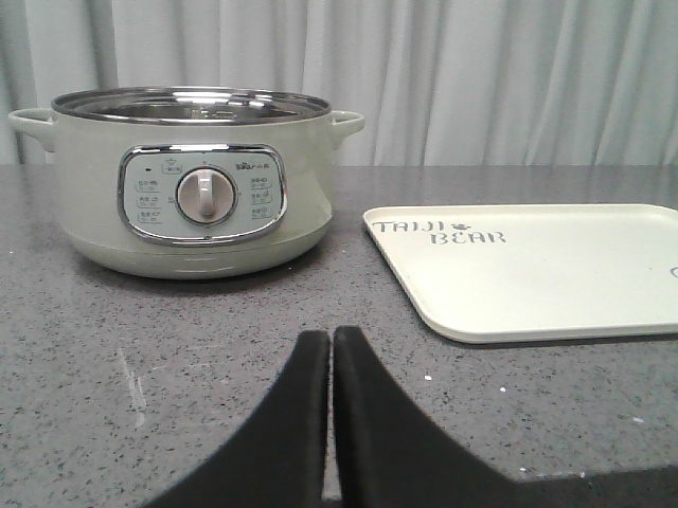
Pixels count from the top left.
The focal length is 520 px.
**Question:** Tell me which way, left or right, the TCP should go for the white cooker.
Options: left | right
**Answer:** left

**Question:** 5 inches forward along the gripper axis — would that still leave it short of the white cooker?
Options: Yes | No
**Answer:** Yes

